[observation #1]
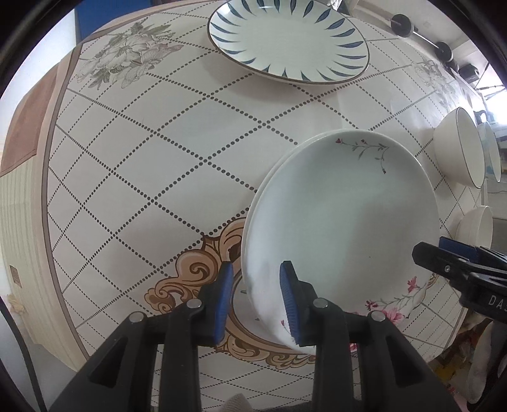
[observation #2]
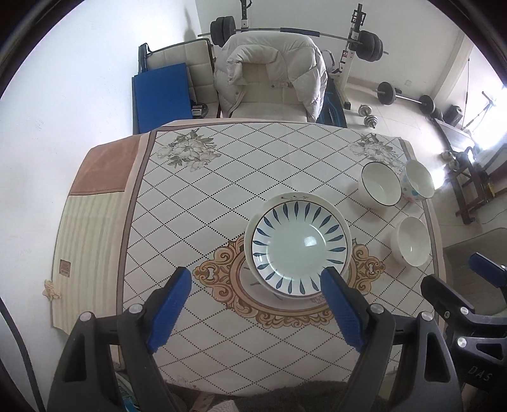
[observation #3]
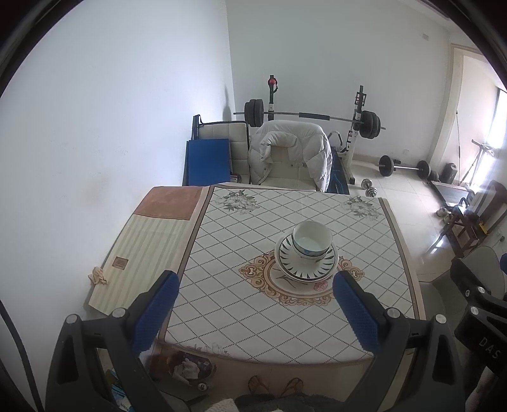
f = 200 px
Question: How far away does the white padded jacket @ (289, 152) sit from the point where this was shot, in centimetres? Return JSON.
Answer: {"estimate_cm": 124}

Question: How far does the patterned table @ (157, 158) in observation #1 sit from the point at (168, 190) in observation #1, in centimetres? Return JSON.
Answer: {"estimate_cm": 3}

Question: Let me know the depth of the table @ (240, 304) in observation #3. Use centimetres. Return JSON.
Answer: {"estimate_cm": 51}

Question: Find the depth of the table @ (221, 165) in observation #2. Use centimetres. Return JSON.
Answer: {"estimate_cm": 45}

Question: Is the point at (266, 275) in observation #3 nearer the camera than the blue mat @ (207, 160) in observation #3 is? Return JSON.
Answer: {"estimate": true}

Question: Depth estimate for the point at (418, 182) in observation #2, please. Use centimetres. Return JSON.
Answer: {"estimate_cm": 40}

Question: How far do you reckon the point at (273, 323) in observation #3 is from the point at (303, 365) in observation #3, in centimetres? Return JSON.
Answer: {"estimate_cm": 15}

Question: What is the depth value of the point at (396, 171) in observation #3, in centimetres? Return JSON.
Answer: {"estimate_cm": 218}

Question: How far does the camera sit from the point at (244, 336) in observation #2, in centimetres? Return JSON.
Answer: {"estimate_cm": 31}

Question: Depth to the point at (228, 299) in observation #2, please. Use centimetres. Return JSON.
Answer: {"estimate_cm": 34}

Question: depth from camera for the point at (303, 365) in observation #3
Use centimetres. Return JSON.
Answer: {"estimate_cm": 38}

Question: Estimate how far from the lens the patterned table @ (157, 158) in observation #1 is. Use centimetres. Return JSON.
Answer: {"estimate_cm": 16}

